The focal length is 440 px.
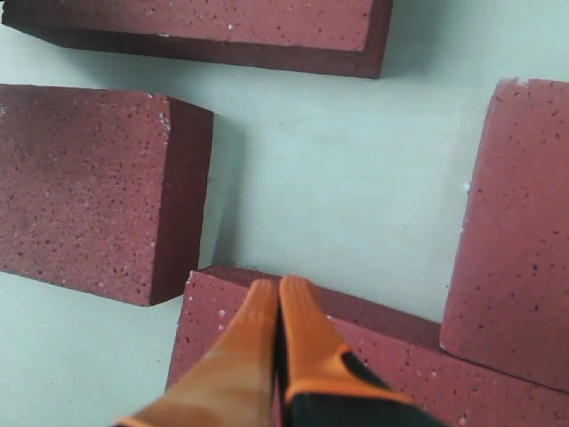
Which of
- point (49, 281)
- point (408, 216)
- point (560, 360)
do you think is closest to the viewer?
point (560, 360)

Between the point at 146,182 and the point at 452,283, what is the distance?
0.164 metres

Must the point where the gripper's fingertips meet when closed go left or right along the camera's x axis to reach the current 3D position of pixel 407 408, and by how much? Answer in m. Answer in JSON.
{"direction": "right", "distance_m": 0.018}

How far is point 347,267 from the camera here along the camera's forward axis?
25.2 centimetres

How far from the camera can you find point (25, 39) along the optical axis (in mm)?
344

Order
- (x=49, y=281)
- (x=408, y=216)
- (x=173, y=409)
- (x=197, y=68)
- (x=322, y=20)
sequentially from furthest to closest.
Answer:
(x=197, y=68) > (x=49, y=281) > (x=408, y=216) > (x=322, y=20) > (x=173, y=409)

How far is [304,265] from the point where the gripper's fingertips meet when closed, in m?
0.142

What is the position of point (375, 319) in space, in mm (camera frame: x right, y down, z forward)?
(45, 61, 214)

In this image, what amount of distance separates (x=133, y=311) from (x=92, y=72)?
174mm

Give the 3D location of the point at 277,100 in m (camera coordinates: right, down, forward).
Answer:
(-0.003, -0.058, 0.269)

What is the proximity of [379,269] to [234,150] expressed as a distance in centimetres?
11.5

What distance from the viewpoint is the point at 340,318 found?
0.206 metres

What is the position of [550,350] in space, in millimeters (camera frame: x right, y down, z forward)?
(104, 61, 173)

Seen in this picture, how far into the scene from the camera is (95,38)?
0.921 feet

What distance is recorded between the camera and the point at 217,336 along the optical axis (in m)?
0.224

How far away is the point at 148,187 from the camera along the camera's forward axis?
24.2 centimetres

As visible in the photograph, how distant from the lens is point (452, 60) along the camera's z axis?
0.234 m

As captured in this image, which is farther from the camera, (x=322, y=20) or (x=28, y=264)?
(x=28, y=264)

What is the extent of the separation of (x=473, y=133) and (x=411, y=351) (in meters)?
0.116

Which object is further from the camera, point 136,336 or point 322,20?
point 136,336

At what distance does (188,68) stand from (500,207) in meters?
0.208

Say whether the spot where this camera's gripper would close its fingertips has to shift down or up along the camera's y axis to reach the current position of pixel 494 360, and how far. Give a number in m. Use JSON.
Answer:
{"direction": "down", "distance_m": 0.035}

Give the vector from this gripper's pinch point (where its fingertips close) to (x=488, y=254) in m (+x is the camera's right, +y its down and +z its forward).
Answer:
(0.085, -0.007, 0.061)

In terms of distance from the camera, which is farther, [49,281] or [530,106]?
[49,281]

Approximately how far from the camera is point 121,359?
12.07 inches

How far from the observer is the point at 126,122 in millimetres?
248

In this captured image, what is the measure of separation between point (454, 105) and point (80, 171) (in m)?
0.214
